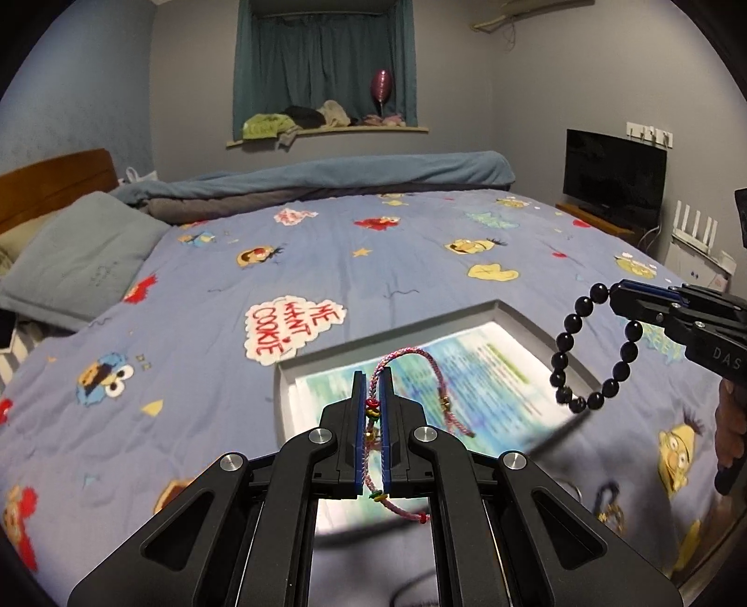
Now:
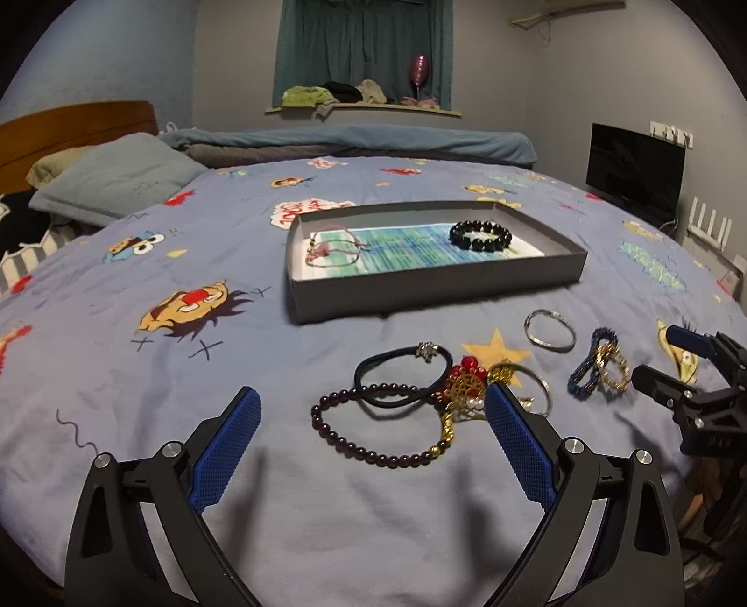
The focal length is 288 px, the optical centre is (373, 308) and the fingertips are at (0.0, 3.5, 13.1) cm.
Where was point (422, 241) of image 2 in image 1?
[424, 382]
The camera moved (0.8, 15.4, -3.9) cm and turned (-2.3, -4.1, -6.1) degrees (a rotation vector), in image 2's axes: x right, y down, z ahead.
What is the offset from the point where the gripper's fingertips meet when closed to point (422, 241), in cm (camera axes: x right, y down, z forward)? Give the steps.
In image 1: (424, 382)
Lens distortion: small
Corrected for the turn = (424, 382) rotated by (2.3, 4.1, 6.1) degrees = (437, 377)
Shift in y = 377 - 241 = 136 px
Pixels from centre = 377 - 308 = 69 px
Depth = (focal length × move down - pixels from centre × move ahead) / shift = (288 × 15.4 - 69 × (-3.9)) / 136 = (4435.2 - (-269.1)) / 136 = 4704.3 / 136 = 34.6 cm
Right of the camera ≈ 6.1 cm
Down from the camera ≈ -8.3 cm
Offset = (right, down, depth) - fingertips = (6.1, -8.3, 34.6) - (0.0, 3.5, 13.1) = (6.1, -11.8, 21.5) cm
Between the fingers? no
